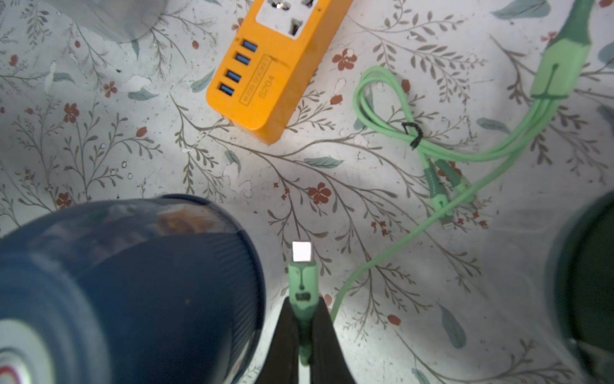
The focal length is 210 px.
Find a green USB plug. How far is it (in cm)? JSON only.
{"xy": [303, 275], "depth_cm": 7.8}
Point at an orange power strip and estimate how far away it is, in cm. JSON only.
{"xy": [286, 32], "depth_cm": 14.0}
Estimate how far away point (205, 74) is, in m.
0.183
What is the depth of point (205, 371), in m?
0.065
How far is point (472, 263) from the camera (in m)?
0.139
